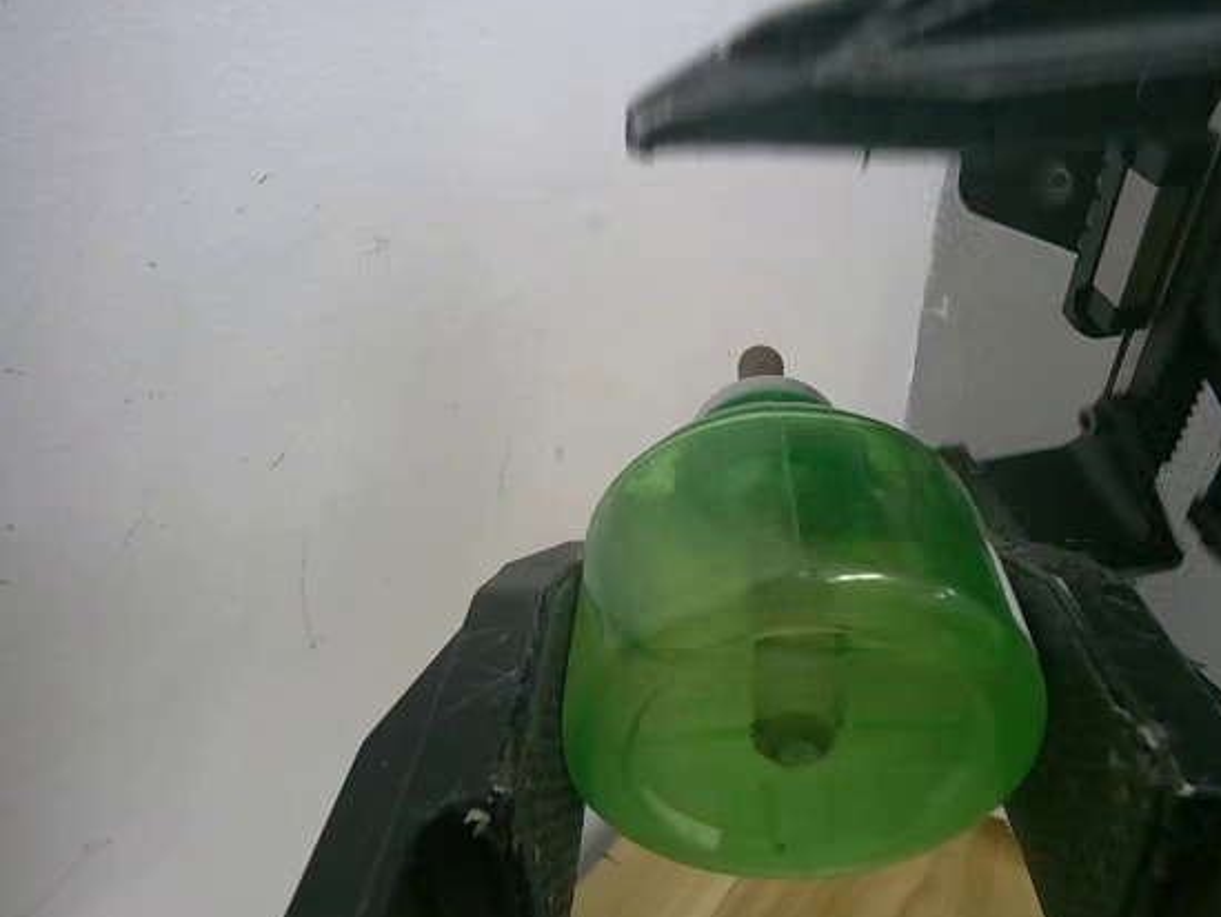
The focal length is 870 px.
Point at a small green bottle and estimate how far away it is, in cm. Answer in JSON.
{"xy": [806, 693], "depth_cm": 7.2}
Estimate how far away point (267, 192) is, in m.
0.18
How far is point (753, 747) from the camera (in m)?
0.07
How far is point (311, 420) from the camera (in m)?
0.21
